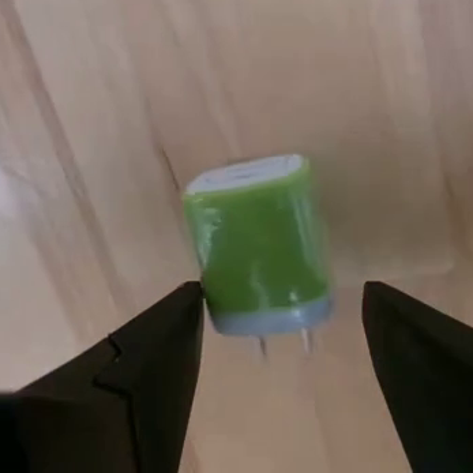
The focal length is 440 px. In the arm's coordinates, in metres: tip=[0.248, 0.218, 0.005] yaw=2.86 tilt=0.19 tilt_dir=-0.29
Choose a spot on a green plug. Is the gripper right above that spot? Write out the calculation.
Green plug: pixel (259, 241)
Going straight down, the gripper lands at: (290, 300)
Gap right in the picture ≈ -0.006 m
Gap up in the picture ≈ 0.019 m
Picture right, in the arm's axes = (cos(yaw), sin(yaw)) = (cos(2.86), sin(2.86)) = (-0.961, 0.278)
Picture up, in the arm's axes = (-sin(yaw), cos(yaw)) = (-0.278, -0.961)
Move = gap right × picture right + gap up × picture up = -0.006 × (-0.961, 0.278) + 0.019 × (-0.278, -0.961) = (0.000, -0.020) m
New position = tip + move = (0.248, 0.218) + (0.000, -0.020) = (0.248, 0.198) m
Length of the move = √(0.000² + (-0.020)²) = 0.02000 m
Lined up (within 0.02 m)? 0.02000 ≥ 0.02, so no
